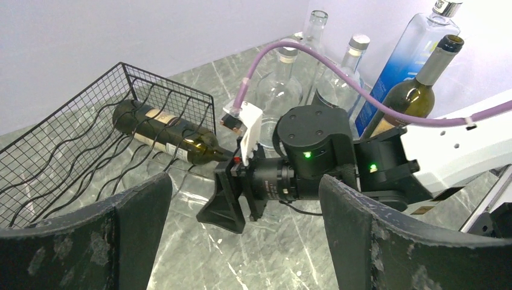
Query: Pushing it away from the image centre, which direction does the silver cap seen at column 360, row 40 go: left or right?
Result: Right.
Query: If you read the image row by row starting at the bottom edge, which of the dark green wine bottle seen at column 409, row 99 or the silver cap seen at column 360, row 40 comes up first?
Result: The dark green wine bottle.
Query: Suppose the wrist-camera picture is spun 180 degrees. Of the dark green wine bottle seen at column 409, row 99 or the silver cap seen at column 360, row 40, which ends up closer to the image's top?
Result: The dark green wine bottle.
Query: Which way, right or left, should the silver cap seen at column 360, row 40 be pushed, as seen from the camera, to bring it to the middle of the picture?
Result: Left.
